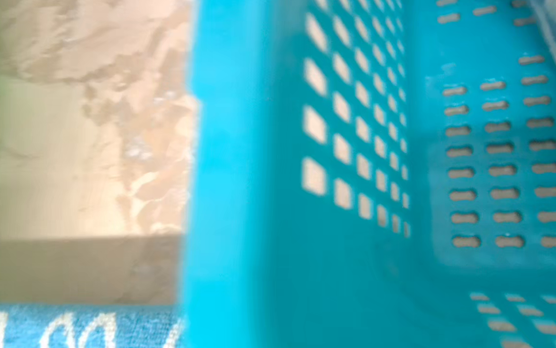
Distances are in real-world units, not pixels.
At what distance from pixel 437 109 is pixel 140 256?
0.172 m

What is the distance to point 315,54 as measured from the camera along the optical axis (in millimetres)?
72

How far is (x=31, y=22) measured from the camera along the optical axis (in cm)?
30.5

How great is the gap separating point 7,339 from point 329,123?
0.169 meters

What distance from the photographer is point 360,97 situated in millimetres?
94

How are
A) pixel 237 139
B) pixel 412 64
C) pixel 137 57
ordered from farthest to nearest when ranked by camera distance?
pixel 137 57, pixel 412 64, pixel 237 139

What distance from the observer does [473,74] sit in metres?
0.140

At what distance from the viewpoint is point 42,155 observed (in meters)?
0.248

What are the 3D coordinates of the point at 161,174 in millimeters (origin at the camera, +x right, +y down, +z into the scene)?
(-68, 1, 199)

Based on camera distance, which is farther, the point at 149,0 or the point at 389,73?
the point at 149,0

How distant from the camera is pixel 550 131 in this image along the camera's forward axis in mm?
122

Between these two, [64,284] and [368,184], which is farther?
[64,284]

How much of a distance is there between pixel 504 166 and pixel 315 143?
4.07 inches

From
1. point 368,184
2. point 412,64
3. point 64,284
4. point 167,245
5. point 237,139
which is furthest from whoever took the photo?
point 64,284

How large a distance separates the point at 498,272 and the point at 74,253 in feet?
0.754

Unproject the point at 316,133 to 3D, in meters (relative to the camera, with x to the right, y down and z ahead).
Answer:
(0.008, -0.008, 0.067)

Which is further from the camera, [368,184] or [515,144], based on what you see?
[515,144]

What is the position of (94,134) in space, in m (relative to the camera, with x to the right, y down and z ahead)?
(-0.124, -0.024, 0.232)

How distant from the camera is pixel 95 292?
0.193m

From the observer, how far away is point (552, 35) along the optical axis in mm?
114

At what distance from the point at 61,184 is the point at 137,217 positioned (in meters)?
0.075

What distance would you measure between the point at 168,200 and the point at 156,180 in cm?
1.5

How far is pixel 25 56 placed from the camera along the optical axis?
0.965ft
